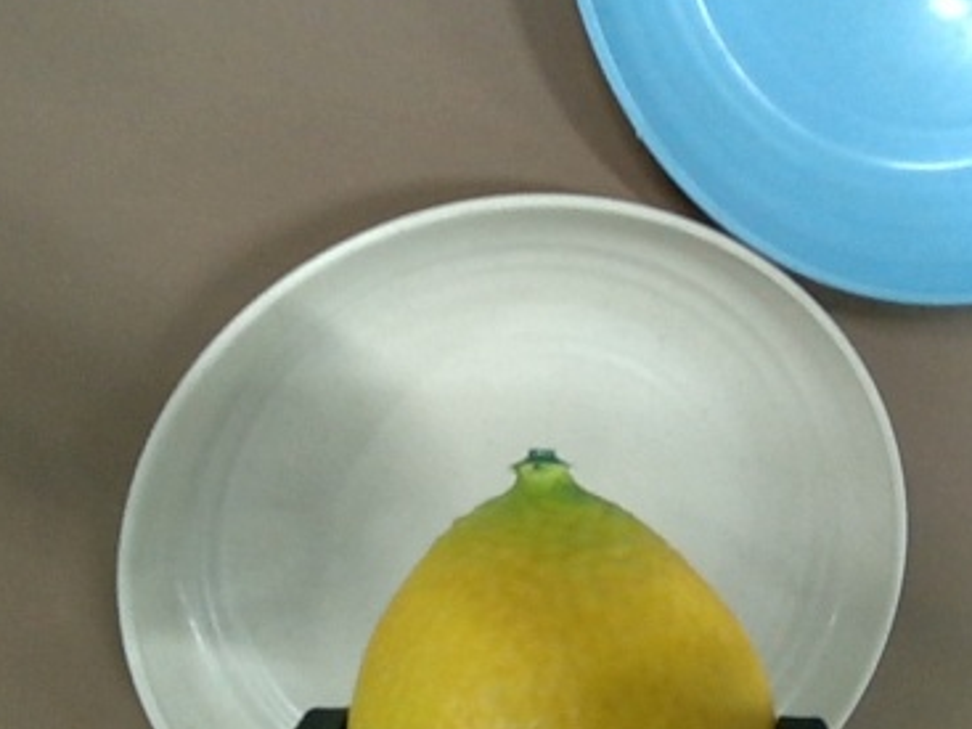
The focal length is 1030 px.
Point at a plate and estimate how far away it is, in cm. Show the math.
Position in the image: (372, 401)
Edges: (122, 535), (891, 432)
Span in pixels = √((891 − 122)² + (535 − 432)²) = 776 px
Real span ≈ 19.2 cm
Depth = focal length × real span ÷ span in pixels = 1030 × 19.2 ÷ 776 = 25.5 cm
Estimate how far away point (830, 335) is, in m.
0.259
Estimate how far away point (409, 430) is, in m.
0.266
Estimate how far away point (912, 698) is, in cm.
32.8
